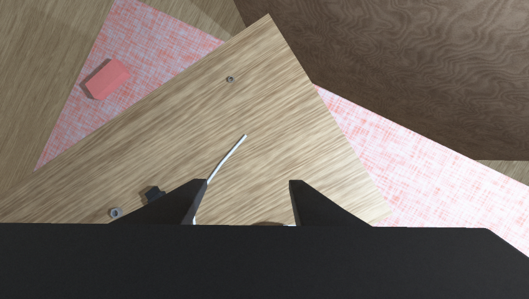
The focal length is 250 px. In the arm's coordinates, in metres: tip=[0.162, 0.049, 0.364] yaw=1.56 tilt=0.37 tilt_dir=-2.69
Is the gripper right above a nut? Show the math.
Nut: at (229, 78)
Going straight down, the gripper lands at: (288, 164)
Gap right in the image: about -0.094 m
Gap up in the image: about 0.138 m
Image right, in the arm's axes = (cos(yaw), sin(yaw)) = (cos(1.56), sin(1.56)) = (0.011, 1.000)
Image up, in the arm's axes = (-sin(yaw), cos(yaw)) = (-1.000, 0.011)
Move = gap right * image right + gap up * image up = -0.094 * (0.011, 1.000) + 0.138 * (-1.000, 0.011) = (-0.139, -0.092) m
Goal = tip + move = (0.162, 0.049) + (-0.139, -0.092) = (0.023, -0.043) m
Distance to move = sqrt((-0.139)^2 + (-0.092)^2) = 0.167 m
Lined up (within 0.02 m)? 0.167 >= 0.02, so no
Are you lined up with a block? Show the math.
Block: at (108, 79)
Going straight down, the gripper lands at: (288, 164)
Gap right in the image: about -0.305 m
Gap up in the image: about 0.141 m
Image right, in the arm's axes = (cos(yaw), sin(yaw)) = (cos(1.56), sin(1.56)) = (0.011, 1.000)
Image up, in the arm's axes = (-sin(yaw), cos(yaw)) = (-1.000, 0.011)
Move = gap right * image right + gap up * image up = -0.305 * (0.011, 1.000) + 0.141 * (-1.000, 0.011) = (-0.144, -0.303) m
Goal = tip + move = (0.162, 0.049) + (-0.144, -0.303) = (0.018, -0.254) m
Distance to move = sqrt((-0.144)^2 + (-0.303)^2) = 0.335 m
Lined up (within 0.02 m)? 0.335 >= 0.02, so no
